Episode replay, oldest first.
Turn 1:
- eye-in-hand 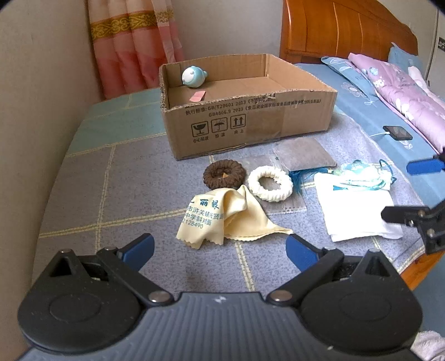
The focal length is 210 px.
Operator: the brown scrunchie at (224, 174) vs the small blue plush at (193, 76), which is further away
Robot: the small blue plush
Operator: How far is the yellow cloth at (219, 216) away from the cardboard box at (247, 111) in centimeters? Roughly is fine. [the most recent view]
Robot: 14 centimetres
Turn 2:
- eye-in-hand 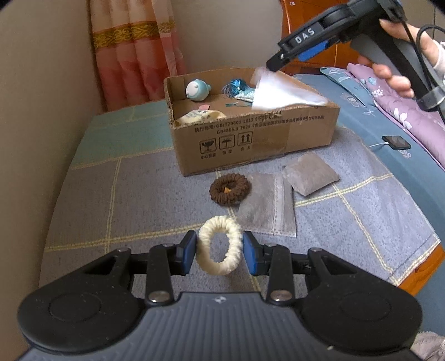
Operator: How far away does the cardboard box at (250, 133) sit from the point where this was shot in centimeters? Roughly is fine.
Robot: 26 centimetres
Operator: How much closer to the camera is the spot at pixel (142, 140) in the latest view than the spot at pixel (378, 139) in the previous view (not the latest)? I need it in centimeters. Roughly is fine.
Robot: 22 centimetres
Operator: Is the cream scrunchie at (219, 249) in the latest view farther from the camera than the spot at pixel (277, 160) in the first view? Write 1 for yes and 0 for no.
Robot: 0
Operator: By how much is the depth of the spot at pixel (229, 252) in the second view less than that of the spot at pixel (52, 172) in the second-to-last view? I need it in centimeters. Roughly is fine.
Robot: 12 centimetres
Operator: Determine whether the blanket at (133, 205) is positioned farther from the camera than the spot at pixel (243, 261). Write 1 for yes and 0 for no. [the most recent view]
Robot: 1
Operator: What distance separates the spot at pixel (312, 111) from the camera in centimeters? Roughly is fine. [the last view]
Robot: 26 centimetres
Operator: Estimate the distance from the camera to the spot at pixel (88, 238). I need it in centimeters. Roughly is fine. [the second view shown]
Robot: 21 centimetres
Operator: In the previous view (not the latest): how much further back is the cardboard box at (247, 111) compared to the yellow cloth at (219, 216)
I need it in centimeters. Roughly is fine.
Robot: 7 centimetres
